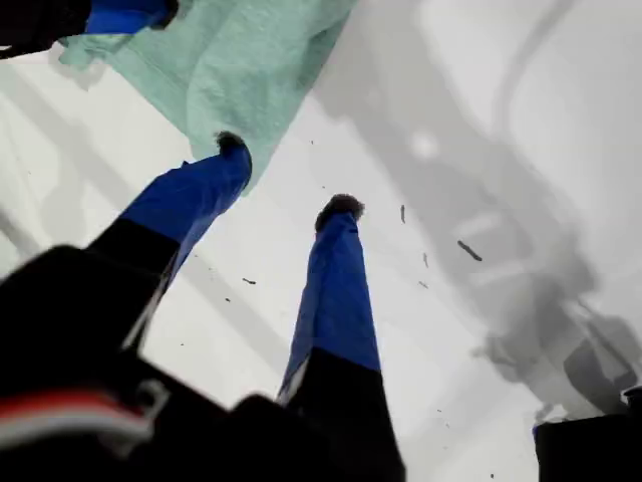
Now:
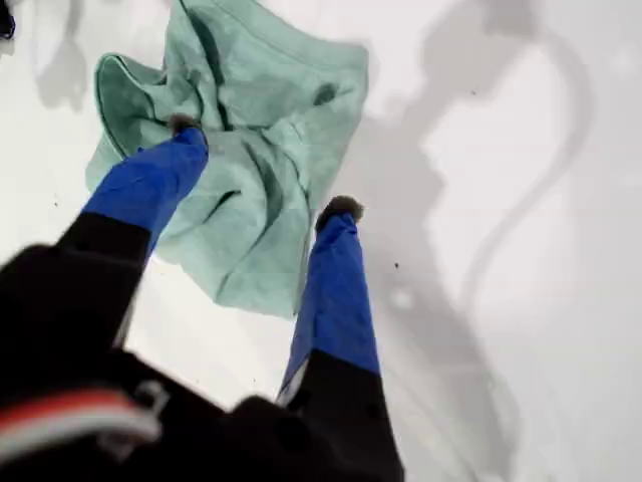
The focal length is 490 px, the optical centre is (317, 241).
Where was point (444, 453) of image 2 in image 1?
[577, 227]
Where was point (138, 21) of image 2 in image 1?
out of view
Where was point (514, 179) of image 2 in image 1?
out of view
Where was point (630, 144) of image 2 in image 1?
out of view
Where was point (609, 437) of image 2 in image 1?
out of view
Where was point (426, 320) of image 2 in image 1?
[596, 34]
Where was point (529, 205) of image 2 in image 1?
out of view
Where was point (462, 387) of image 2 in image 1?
[630, 136]
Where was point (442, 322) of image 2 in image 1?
[623, 35]
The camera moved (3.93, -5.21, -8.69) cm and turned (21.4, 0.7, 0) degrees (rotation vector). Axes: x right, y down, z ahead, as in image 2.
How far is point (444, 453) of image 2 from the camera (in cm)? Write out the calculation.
Match in image 1: (577, 227)
Lens distortion: small
Without the rotation = (577, 227) rotated by (-21.4, -0.7, 0) degrees = (585, 417)
Disparity in x = 585 - 444 = 141 px
Pixels from centre = 585 - 317 = 268 px
Depth = (focal length * move right - pixels from centre * move ahead) / disparity = (490 * 3.93 - 268 * (-8.69)) / 141 = (1925.7 - (-2328.92)) / 141 = 4254.62 / 141 = 30.2 cm
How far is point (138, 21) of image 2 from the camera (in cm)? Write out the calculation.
Match in image 1: out of view, so can't triangulate
Estimated depth: about 35.1 cm
